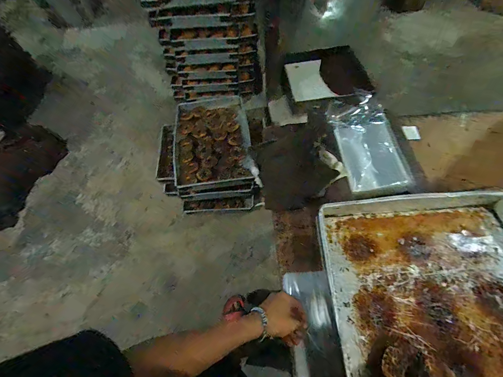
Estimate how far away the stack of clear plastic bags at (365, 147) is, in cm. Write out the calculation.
Opposite edges: (363, 99), (394, 194)
Actual span ≈ 25.4 cm
Span in the image = √((394 − 363)² + (194 − 99)²) = 100 px
Focal length ≈ 250 px
Depth = focal length × actual span / span in the image = 250 × 25.4 / 100 = 63.5 cm
